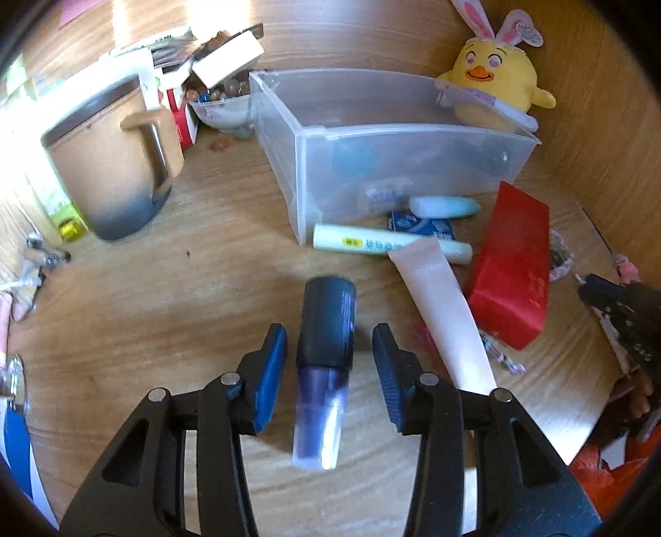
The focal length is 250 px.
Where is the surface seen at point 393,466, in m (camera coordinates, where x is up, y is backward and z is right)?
(-0.095, -0.092, 0.030)

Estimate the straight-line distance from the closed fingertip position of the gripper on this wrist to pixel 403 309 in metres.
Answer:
0.045

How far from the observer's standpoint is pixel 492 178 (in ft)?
0.655

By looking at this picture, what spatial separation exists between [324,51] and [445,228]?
301 mm

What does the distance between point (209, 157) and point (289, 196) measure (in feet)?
0.458

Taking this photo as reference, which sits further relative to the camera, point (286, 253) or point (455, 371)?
point (286, 253)

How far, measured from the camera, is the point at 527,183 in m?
0.251

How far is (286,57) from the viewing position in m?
0.251

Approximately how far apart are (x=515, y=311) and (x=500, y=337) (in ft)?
0.076

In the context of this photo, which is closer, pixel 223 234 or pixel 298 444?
pixel 298 444

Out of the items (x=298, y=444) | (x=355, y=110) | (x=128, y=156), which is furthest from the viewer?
(x=355, y=110)

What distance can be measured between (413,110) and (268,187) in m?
0.227

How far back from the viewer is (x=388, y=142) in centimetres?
12.3

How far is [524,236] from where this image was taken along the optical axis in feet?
0.468

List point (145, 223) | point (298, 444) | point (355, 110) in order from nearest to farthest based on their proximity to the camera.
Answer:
point (298, 444)
point (145, 223)
point (355, 110)

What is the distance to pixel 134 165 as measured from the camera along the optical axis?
0.407 ft

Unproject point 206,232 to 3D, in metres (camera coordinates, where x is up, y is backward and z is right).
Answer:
(0.025, -0.166, -0.089)

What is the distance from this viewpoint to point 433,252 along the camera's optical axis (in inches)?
5.62

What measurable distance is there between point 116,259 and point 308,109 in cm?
23.4

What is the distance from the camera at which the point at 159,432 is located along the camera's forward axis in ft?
0.154

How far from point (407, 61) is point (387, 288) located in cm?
39.0

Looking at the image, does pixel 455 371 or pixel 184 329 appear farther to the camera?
pixel 184 329

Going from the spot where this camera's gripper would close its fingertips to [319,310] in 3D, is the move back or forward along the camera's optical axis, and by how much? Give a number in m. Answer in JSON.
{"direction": "back", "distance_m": 0.019}

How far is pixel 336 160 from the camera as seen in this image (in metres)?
0.123

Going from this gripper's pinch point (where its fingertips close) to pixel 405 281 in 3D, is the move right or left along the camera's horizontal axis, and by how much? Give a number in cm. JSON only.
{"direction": "right", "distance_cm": 4.2}

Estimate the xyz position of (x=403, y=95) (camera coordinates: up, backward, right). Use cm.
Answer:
(21.2, -25.1, 8.9)

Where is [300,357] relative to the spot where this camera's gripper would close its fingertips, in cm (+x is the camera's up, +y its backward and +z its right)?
(-0.4, 2.7, -1.3)
